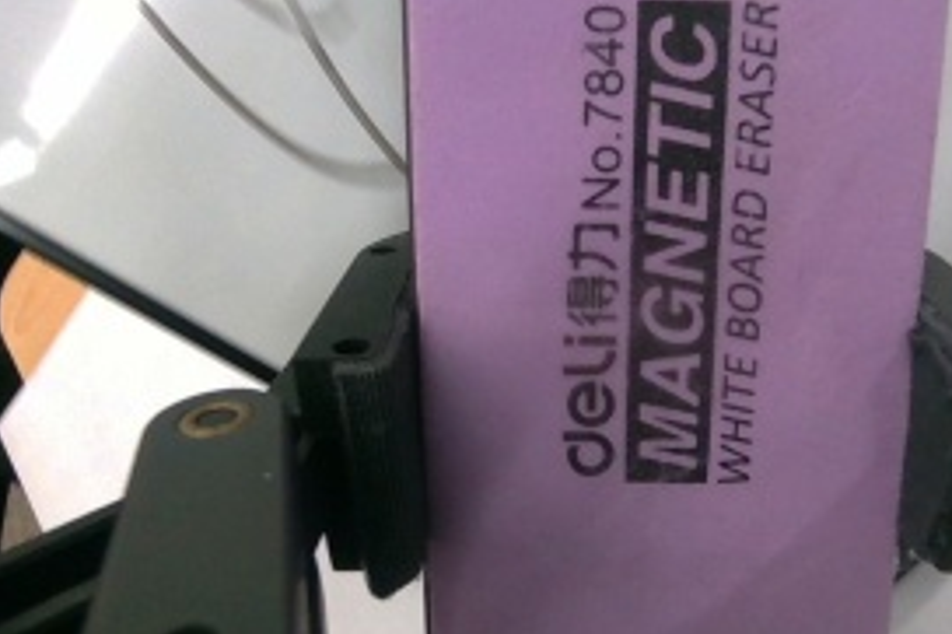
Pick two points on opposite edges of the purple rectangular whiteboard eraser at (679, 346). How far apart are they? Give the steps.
Physical span ≈ 5.7 cm
Edges: (425, 346), (908, 346)
Span in the image = 908 - 425 = 483 px
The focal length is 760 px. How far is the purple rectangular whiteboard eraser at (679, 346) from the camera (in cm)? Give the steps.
Depth = focal length * physical span / span in the image = 760 * 5.7 / 483 = 9.0 cm
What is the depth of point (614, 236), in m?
0.09
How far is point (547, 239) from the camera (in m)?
0.09
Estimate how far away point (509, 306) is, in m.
0.09
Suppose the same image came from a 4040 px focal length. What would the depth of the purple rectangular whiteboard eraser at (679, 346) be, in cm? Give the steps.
Depth = focal length * physical span / span in the image = 4040 * 5.7 / 483 = 47.7 cm
